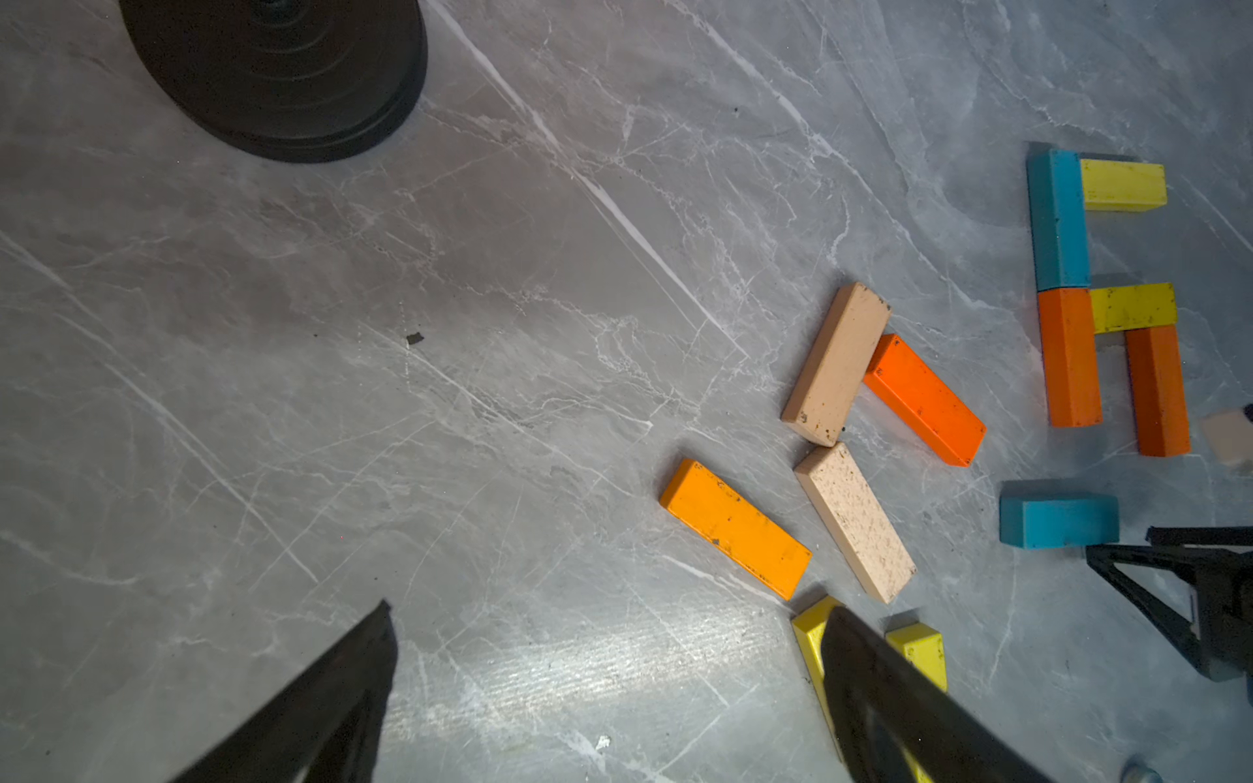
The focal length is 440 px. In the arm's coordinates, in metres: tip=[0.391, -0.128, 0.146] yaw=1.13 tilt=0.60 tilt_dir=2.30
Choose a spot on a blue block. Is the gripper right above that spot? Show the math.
Blue block: pixel (1054, 175)
Where the gripper would land: (546, 515)
Gap right in the image ≈ 0.345 m
Gap up in the image ≈ 0.200 m
Image right, in the arm's axes = (cos(yaw), sin(yaw)) = (cos(1.13), sin(1.13)) = (0.427, 0.904)
Image up, in the arm's axes = (-sin(yaw), cos(yaw)) = (-0.904, 0.427)
Move = gap right × image right + gap up × image up = 0.345 × (0.427, 0.904) + 0.200 × (-0.904, 0.427) = (-0.033, 0.397) m
Target = tip + move = (0.391, -0.128) + (-0.033, 0.397) = (0.358, 0.269) m
Length of the move = √((-0.033)² + 0.397²) = 0.398 m
Lined up (within 0.02 m)? 0.398 ≥ 0.02, so no
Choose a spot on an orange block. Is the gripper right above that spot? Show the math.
Orange block: pixel (902, 379)
Where the gripper would land: (546, 515)
Gap right in the image ≈ 0.208 m
Gap up in the image ≈ 0.066 m
Image right, in the arm's axes = (cos(yaw), sin(yaw)) = (cos(1.13), sin(1.13)) = (0.427, 0.904)
Image up, in the arm's axes = (-sin(yaw), cos(yaw)) = (-0.904, 0.427)
Move = gap right × image right + gap up × image up = 0.208 × (0.427, 0.904) + 0.066 × (-0.904, 0.427) = (0.029, 0.216) m
Target = tip + move = (0.391, -0.128) + (0.029, 0.216) = (0.420, 0.088) m
Length of the move = √(0.029² + 0.216²) = 0.218 m
Lined up (within 0.02 m)? 0.218 ≥ 0.02, so no
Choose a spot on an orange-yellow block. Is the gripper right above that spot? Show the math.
Orange-yellow block: pixel (698, 496)
Where the gripper would land: (546, 515)
Gap right in the image ≈ 0.075 m
Gap up in the image ≈ 0.007 m
Image right, in the arm's axes = (cos(yaw), sin(yaw)) = (cos(1.13), sin(1.13)) = (0.427, 0.904)
Image up, in the arm's axes = (-sin(yaw), cos(yaw)) = (-0.904, 0.427)
Move = gap right × image right + gap up × image up = 0.075 × (0.427, 0.904) + 0.007 × (-0.904, 0.427) = (0.026, 0.071) m
Target = tip + move = (0.391, -0.128) + (0.026, 0.071) = (0.417, -0.057) m
Length of the move = √(0.026² + 0.071²) = 0.076 m
Lined up (within 0.02 m)? 0.076 ≥ 0.02, so no
